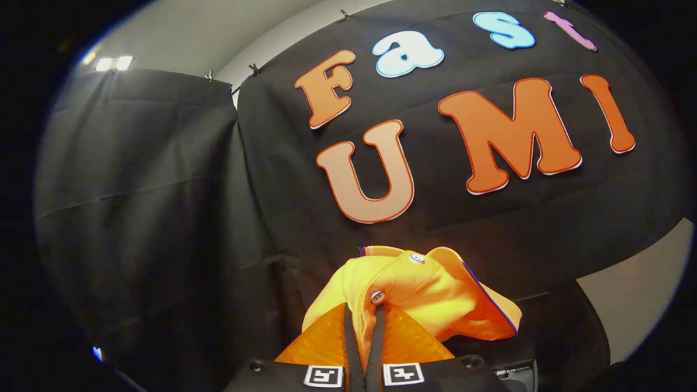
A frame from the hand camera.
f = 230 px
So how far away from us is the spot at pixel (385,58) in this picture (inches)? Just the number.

25.4

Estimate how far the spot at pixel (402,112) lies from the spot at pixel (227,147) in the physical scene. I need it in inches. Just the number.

28.1

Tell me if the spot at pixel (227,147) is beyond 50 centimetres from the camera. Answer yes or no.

yes

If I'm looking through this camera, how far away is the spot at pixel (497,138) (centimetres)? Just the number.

50.7

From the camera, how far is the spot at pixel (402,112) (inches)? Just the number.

25.1

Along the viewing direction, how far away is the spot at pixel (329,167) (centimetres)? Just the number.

77.3

